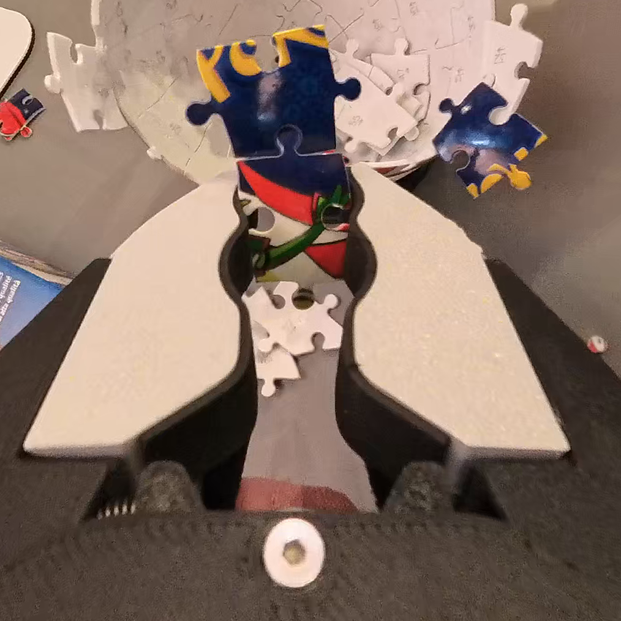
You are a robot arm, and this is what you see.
Measured from the camera, point (437, 598) is 5.3 centimetres away.
Point (88, 289) has a depth from the camera of 8.6 centimetres.
In camera coordinates, point (29, 578) has a depth of 5.3 centimetres.
The scene depth at point (302, 498) is 19.7 centimetres.
Looking through the camera, point (433, 353) is about 7.8 centimetres away.
Taking depth into account, point (88, 289) and point (345, 263) are 5.3 centimetres apart.
Going straight from point (290, 273) to point (437, 598) covers 7.8 centimetres.
Looking through the camera, point (290, 273) is about 12.0 centimetres away.
